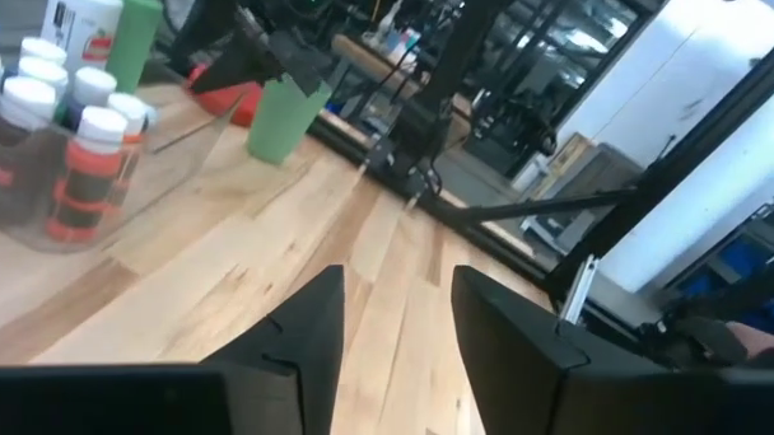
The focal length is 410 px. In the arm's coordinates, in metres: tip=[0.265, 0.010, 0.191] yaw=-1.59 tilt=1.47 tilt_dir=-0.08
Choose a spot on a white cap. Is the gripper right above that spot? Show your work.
White cap: at (29, 96)
Spot straight below the gripper: below the image
Gap right in the image ≈ -0.196 m
Gap up in the image ≈ 0.163 m
Image right, in the arm's axes = (cos(yaw), sin(yaw)) = (cos(-1.59), sin(-1.59)) = (-0.019, -1.000)
Image up, in the arm's axes = (-sin(yaw), cos(yaw)) = (1.000, -0.019)
Move = gap right · image right + gap up · image up = -0.196 · (-0.019, -1.000) + 0.163 · (1.000, -0.019) = (0.167, 0.193) m
Target = tip + move = (0.265, 0.010) + (0.167, 0.193) = (0.432, 0.203) m
Length of the move = √(0.167² + 0.193²) = 0.255 m
Lined up (within 0.02 m)? 0.255 ≥ 0.02, so no
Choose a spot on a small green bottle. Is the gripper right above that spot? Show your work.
Small green bottle: at (145, 8)
Spot straight below the gripper: below the image
Gap right in the image ≈ -0.227 m
Gap up in the image ≈ 0.345 m
Image right, in the arm's axes = (cos(yaw), sin(yaw)) = (cos(-1.59), sin(-1.59)) = (-0.019, -1.000)
Image up, in the arm's axes = (-sin(yaw), cos(yaw)) = (1.000, -0.019)
Move = gap right · image right + gap up · image up = -0.227 · (-0.019, -1.000) + 0.345 · (1.000, -0.019) = (0.349, 0.220) m
Target = tip + move = (0.265, 0.010) + (0.349, 0.220) = (0.614, 0.230) m
Length of the move = √(0.349² + 0.220²) = 0.413 m
Lined up (within 0.02 m)? 0.413 ≥ 0.02, so no
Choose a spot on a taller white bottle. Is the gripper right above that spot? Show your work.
Taller white bottle: at (83, 9)
Spot straight below the gripper: below the image
Gap right in the image ≈ -0.242 m
Gap up in the image ≈ 0.278 m
Image right, in the arm's axes = (cos(yaw), sin(yaw)) = (cos(-1.59), sin(-1.59)) = (-0.019, -1.000)
Image up, in the arm's axes = (-sin(yaw), cos(yaw)) = (1.000, -0.019)
Move = gap right · image right + gap up · image up = -0.242 · (-0.019, -1.000) + 0.278 · (1.000, -0.019) = (0.283, 0.237) m
Target = tip + move = (0.265, 0.010) + (0.283, 0.237) = (0.548, 0.247) m
Length of the move = √(0.283² + 0.237²) = 0.369 m
Lined up (within 0.02 m)? 0.369 ≥ 0.02, so no
